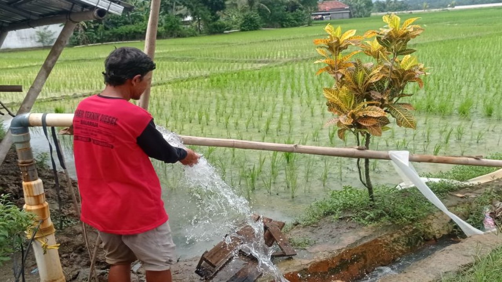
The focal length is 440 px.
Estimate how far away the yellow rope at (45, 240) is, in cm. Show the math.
Edges: (36, 224), (46, 253)
Real size ≈ 13.3 cm
Size in the image = √((46 − 36)² + (253 − 224)²) = 31 px
Depth = focal length × real size / size in the image = 440 × 13.3 / 31 = 188.8 cm
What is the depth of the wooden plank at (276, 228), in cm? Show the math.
Edges: (271, 219), (271, 246)
Real size ≈ 14.9 cm
Size in the image = 246 − 219 = 27 px
Depth = focal length × real size / size in the image = 440 × 14.9 / 27 = 242.8 cm
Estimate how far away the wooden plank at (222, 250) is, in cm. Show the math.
Edges: (206, 262), (240, 239)
Real size ≈ 21.8 cm
Size in the image = √((240 − 206)² + (262 − 239)²) = 41 px
Depth = focal length × real size / size in the image = 440 × 21.8 / 41 = 234.0 cm
